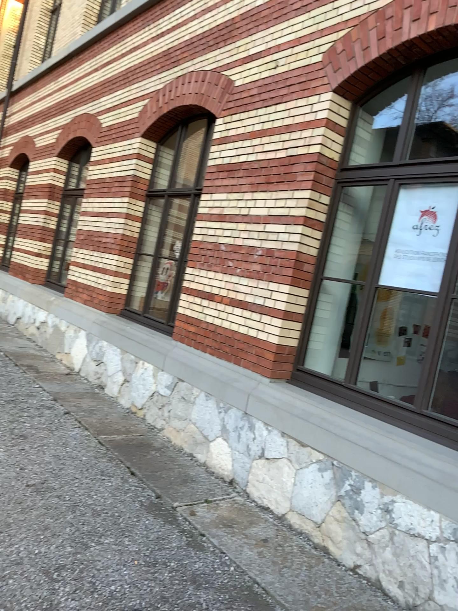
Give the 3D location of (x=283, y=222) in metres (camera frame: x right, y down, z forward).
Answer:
(0.46, -0.63, 4.17)

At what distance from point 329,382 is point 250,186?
1.87m

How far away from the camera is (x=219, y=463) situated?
13.8 ft

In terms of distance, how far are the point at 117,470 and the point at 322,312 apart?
2165 mm

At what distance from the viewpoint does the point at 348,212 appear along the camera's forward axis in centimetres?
430

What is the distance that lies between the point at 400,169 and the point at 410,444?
191 centimetres

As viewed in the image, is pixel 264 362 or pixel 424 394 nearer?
pixel 424 394

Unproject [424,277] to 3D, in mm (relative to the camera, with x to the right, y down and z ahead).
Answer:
(1366, -153, 3512)

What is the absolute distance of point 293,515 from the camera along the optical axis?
3.54 meters

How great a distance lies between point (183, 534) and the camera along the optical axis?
316 centimetres

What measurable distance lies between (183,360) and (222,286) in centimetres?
83

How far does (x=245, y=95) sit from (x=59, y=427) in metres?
3.57

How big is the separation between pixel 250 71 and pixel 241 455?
351cm

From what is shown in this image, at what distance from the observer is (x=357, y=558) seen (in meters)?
3.09

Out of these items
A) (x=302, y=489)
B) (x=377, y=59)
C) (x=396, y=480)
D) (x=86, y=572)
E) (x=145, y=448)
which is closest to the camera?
(x=86, y=572)

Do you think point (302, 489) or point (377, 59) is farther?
point (377, 59)

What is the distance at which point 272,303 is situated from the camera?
419 cm

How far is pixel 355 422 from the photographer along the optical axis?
3.35 meters

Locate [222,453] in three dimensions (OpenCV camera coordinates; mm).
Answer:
(-53, 1286, 4203)

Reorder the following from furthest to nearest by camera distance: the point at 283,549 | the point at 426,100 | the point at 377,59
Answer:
the point at 426,100 → the point at 377,59 → the point at 283,549

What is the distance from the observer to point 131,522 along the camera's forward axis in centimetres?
319

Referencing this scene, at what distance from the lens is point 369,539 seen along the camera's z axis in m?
3.04

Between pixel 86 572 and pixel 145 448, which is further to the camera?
pixel 145 448
